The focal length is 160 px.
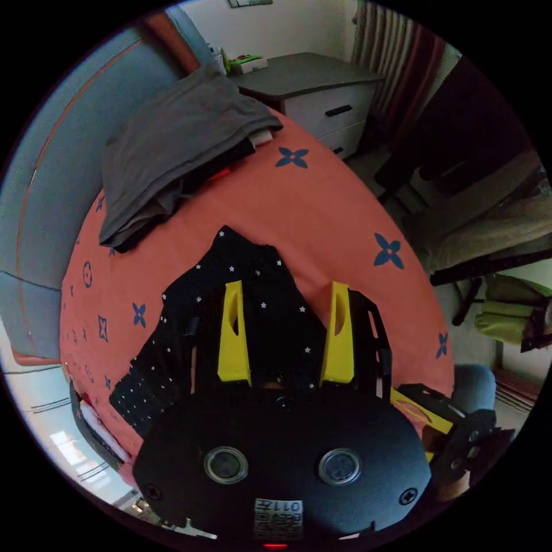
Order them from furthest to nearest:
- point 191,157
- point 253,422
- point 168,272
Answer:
point 168,272
point 191,157
point 253,422

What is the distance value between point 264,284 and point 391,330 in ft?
0.511

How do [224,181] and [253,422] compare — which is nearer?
[253,422]

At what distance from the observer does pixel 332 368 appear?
0.206ft

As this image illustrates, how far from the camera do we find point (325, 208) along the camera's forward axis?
0.173m

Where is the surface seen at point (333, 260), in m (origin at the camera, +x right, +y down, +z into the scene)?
(0.060, -0.022, 0.170)

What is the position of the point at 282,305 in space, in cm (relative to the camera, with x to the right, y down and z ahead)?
(0.4, 2.4, 15.8)

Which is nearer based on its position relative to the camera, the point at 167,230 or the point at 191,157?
the point at 191,157

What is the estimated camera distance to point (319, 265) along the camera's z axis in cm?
17.1

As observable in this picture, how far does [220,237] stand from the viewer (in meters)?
0.172

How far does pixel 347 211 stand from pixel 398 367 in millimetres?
201

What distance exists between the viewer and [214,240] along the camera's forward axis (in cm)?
17.4

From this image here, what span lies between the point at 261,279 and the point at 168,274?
14.1 centimetres

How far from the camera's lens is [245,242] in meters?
0.171

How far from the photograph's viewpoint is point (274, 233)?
179 millimetres

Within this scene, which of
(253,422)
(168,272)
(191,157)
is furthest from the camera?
(168,272)

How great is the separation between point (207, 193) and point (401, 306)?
11.27 inches

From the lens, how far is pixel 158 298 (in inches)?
7.85

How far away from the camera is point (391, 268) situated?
160mm

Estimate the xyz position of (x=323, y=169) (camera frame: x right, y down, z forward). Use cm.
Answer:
(5.8, -14.2, 17.5)

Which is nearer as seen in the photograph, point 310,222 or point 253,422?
point 253,422

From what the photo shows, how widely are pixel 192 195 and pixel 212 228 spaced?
6.8 cm
